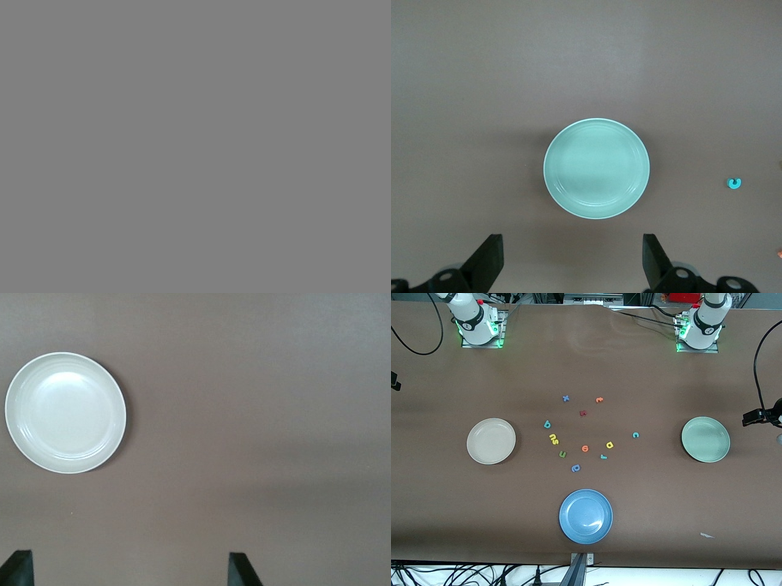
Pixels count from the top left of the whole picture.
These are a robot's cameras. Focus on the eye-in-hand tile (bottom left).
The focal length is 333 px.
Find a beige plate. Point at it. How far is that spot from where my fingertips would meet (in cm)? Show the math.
Where the fingertips would meet: pixel (134, 559), depth ≈ 16.4 cm
Beige plate: pixel (66, 412), depth ≈ 55.4 cm
Forward = object depth - fingertip depth = 55.4 - 16.4 = 39.0 cm
Right of the fingertips ≈ -13.8 cm
Down from the fingertips ≈ -10.4 cm
Distance = sqrt(forward^2 + right^2 + down^2) = sqrt(39.0^2 + (-13.8)^2 + (-10.4)^2) = 42.7 cm
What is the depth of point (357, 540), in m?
0.585
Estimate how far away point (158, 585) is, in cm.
62.2
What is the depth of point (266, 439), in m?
0.554
